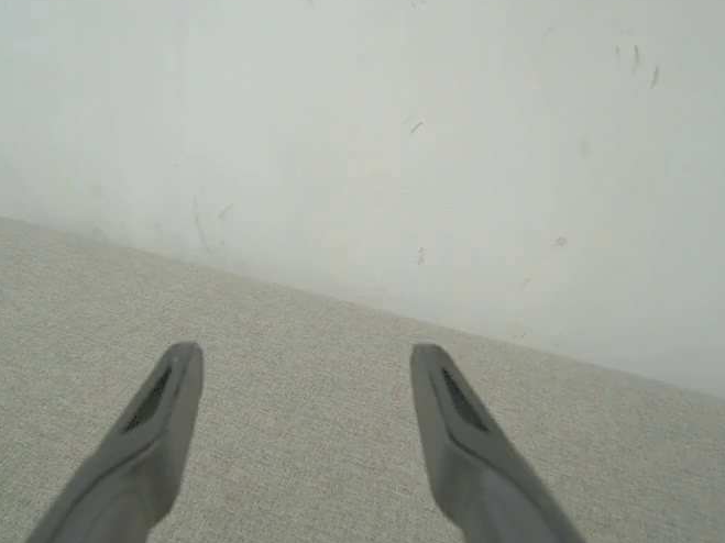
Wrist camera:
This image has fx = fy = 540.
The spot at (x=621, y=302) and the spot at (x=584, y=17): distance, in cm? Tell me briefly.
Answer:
Best guess: 26.0 cm.
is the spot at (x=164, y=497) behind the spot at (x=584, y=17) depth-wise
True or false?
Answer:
False.
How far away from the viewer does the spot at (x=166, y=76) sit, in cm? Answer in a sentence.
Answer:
The camera is 55.4 cm from the spot at (x=166, y=76).
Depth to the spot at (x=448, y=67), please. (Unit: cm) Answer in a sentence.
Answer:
The spot at (x=448, y=67) sits about 48.2 cm away.
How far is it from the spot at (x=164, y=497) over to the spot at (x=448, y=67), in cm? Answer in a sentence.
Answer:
My estimate is 46.5 cm.
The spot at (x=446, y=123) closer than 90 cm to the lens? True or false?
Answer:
True.
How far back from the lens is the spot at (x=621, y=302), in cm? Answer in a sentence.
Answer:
Its depth is about 54.3 cm.
